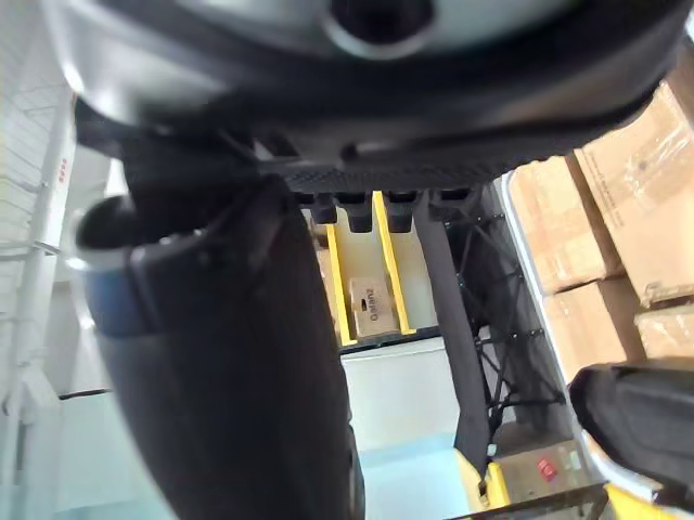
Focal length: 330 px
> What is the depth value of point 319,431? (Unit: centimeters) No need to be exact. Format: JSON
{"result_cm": 7}
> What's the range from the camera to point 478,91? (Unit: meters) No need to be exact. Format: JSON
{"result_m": 0.05}
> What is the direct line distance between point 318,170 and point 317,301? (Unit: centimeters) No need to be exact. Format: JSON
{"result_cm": 3}
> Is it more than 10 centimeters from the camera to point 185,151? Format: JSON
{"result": false}
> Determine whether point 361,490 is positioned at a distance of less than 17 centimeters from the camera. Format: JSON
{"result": true}
